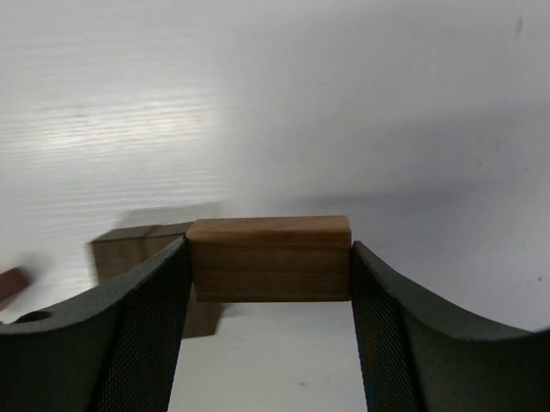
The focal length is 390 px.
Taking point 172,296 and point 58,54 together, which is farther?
point 58,54

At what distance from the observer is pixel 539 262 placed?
226mm

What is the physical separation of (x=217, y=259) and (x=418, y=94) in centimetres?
14.8

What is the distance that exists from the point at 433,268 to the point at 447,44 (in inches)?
5.07

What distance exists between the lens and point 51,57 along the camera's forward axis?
215 mm

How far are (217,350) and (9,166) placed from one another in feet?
0.544

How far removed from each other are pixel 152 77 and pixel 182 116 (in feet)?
0.087

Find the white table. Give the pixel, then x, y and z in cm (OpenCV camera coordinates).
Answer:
(366, 79), at (5.1, -7.0, 21.1)

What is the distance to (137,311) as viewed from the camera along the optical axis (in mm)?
94

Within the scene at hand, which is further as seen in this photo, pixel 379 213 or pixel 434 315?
pixel 379 213

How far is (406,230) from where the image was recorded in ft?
0.739

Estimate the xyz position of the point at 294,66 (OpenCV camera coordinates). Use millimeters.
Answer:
(11, -78, 211)

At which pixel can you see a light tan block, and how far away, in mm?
[269,261], 141 mm

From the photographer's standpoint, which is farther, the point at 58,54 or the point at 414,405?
the point at 58,54

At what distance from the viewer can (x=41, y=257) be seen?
236 millimetres

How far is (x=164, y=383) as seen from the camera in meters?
0.115

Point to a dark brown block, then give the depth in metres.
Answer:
(132, 250), 0.202 metres

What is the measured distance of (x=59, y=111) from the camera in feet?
0.722

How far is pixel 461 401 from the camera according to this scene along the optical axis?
56mm

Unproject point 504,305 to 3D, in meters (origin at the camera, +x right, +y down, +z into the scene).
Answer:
(0.141, 0.061, 0.231)
